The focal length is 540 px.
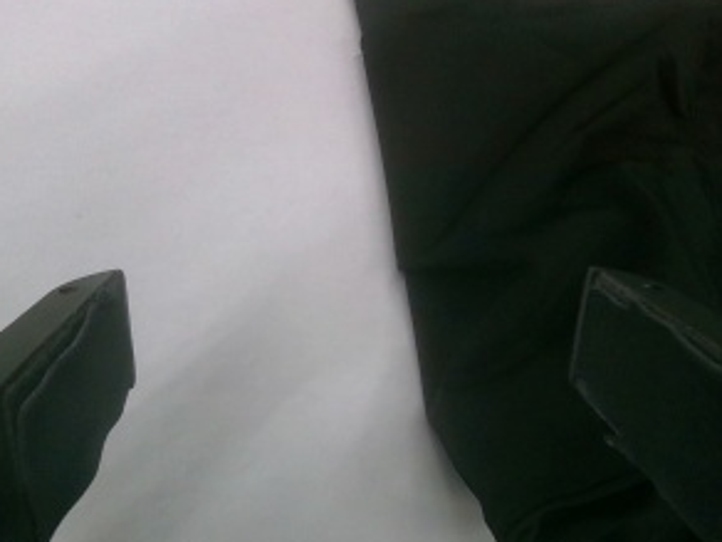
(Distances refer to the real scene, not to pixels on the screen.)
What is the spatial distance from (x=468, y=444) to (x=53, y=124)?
0.497ft

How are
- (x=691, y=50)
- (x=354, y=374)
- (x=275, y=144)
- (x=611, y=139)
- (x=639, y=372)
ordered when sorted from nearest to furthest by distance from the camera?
(x=639, y=372)
(x=354, y=374)
(x=275, y=144)
(x=611, y=139)
(x=691, y=50)

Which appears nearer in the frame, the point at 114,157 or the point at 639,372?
the point at 639,372

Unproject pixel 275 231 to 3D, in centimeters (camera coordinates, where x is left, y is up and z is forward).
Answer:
(2.6, 1.2, 16.2)

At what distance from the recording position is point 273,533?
127mm

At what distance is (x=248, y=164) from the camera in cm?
16.9

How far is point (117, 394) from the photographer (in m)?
0.09

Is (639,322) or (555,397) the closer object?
(639,322)

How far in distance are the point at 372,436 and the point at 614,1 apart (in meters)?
0.23

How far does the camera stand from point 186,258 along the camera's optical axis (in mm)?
149

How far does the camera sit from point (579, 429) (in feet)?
0.50

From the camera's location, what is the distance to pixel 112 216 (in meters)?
0.15

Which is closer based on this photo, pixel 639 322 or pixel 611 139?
pixel 639 322

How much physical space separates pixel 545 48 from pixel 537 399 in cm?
14.6

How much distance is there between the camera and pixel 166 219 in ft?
0.50

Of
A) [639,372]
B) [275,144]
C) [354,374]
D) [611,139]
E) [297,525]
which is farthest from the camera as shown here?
[611,139]

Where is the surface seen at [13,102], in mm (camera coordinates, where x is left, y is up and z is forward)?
(108, 52, 153)

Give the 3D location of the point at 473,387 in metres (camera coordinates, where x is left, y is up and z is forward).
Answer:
(-0.030, -0.031, 0.149)

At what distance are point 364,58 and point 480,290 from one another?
0.331 feet

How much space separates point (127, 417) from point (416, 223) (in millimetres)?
101

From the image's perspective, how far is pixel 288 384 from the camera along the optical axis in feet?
0.47

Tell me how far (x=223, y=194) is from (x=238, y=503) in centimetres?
8.8

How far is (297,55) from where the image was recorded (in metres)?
0.20
